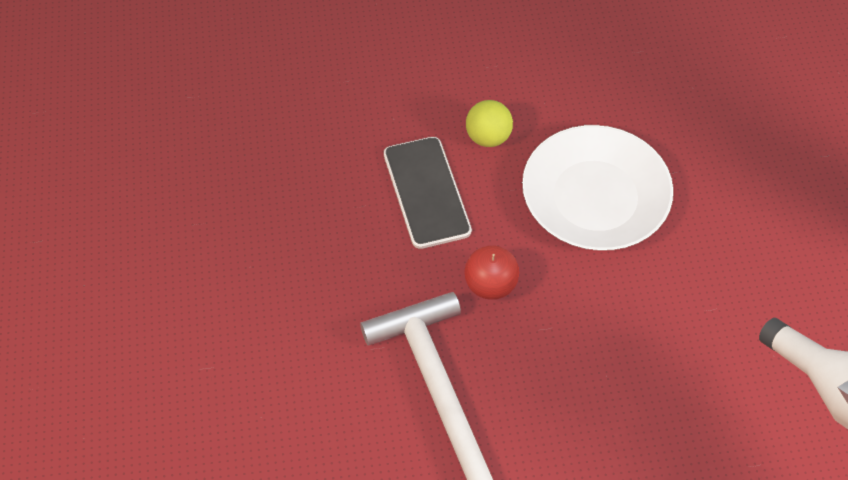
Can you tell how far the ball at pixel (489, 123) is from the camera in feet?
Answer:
about 5.1 feet
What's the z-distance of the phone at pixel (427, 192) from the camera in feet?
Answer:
about 5.1 feet
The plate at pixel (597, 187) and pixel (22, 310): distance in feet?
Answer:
about 2.2 feet
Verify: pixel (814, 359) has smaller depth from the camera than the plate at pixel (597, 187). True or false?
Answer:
true
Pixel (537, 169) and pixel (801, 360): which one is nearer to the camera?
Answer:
pixel (801, 360)
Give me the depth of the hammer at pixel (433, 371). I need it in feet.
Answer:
about 4.7 feet
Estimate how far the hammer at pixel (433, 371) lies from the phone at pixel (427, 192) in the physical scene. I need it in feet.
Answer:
about 0.8 feet
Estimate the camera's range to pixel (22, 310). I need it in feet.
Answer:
about 4.9 feet
